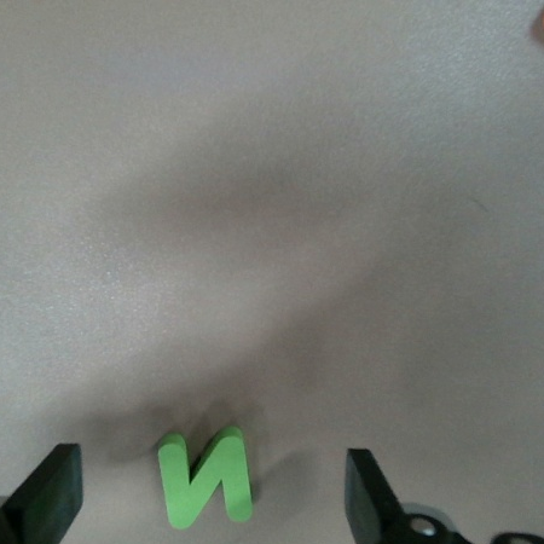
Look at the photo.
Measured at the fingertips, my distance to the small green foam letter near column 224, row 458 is 8 millimeters.
